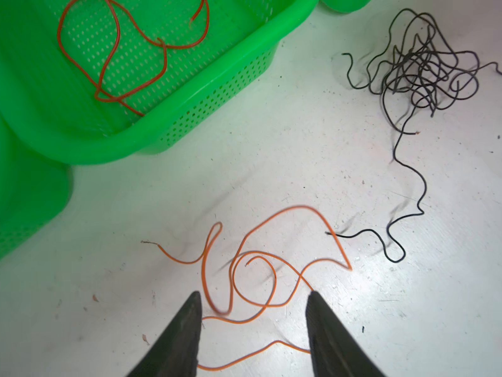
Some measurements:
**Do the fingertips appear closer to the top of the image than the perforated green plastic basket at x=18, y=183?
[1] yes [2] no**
[2] no

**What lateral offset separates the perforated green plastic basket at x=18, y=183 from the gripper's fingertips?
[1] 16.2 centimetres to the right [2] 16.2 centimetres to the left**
[2] 16.2 centimetres to the left

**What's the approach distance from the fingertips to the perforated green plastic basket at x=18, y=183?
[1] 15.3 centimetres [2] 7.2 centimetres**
[2] 7.2 centimetres

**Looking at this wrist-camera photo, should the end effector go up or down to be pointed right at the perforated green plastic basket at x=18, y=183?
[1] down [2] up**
[2] up

